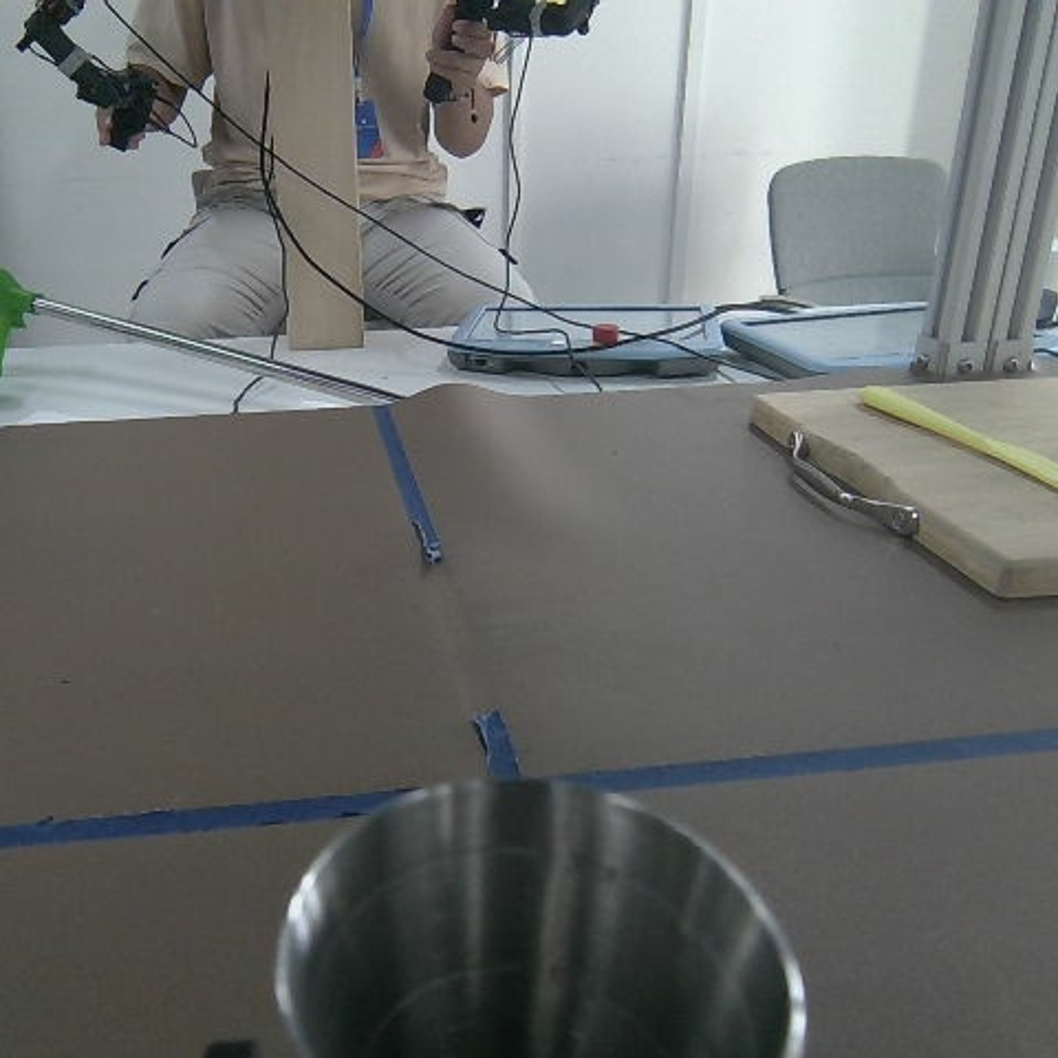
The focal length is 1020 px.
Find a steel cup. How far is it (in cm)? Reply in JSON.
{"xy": [536, 922], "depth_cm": 17.0}
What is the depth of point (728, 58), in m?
2.443
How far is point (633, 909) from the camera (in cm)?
16.2
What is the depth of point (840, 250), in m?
2.186
